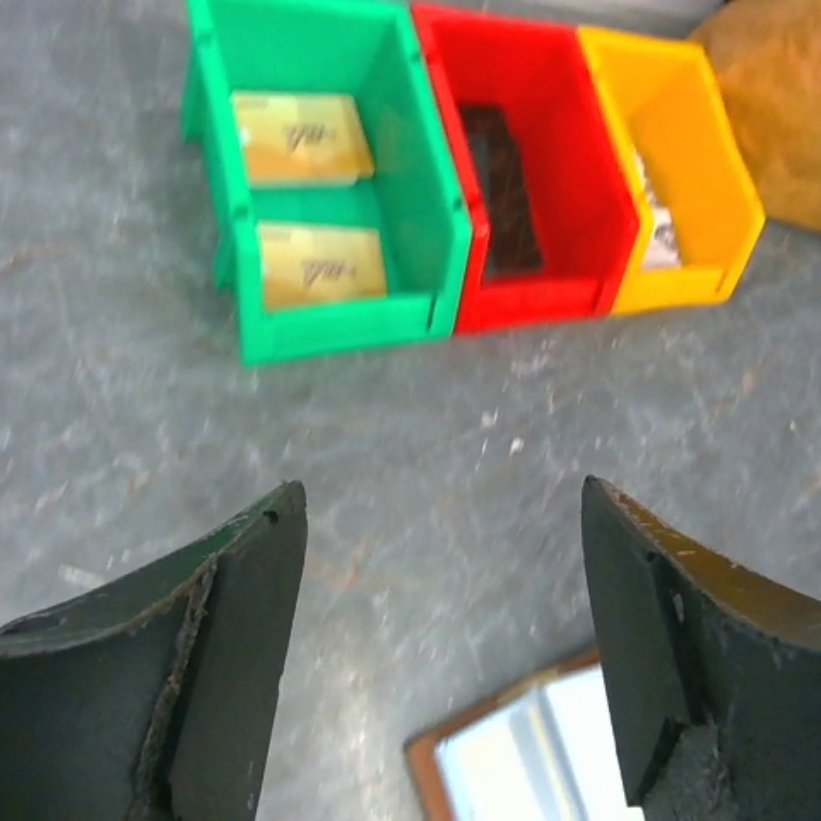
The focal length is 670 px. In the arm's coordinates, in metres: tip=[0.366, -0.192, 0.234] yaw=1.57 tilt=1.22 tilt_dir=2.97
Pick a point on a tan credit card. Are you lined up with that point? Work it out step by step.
Tan credit card: pixel (298, 137)
Going straight down, the gripper lands at: (263, 575)
Offset right in the image ≈ -0.005 m (measured parallel to the ground, though from here the point appears right of the landing spot)
Offset up in the image ≈ 0.250 m
Image right, in the arm's axes = (cos(yaw), sin(yaw)) = (cos(1.57), sin(1.57)) = (0.001, 1.000)
Image up, in the arm's axes = (-sin(yaw), cos(yaw)) = (-1.000, 0.001)
Move = offset right × image right + offset up × image up = -0.005 × (0.001, 1.000) + 0.250 × (-1.000, 0.001) = (-0.250, -0.005) m
New position = tip + move = (0.366, -0.192) + (-0.250, -0.005) = (0.116, -0.197) m
Length of the move = √((-0.250)² + (-0.005)²) = 0.250 m
Lined up (within 0.02 m)? 0.250 ≥ 0.02, so no
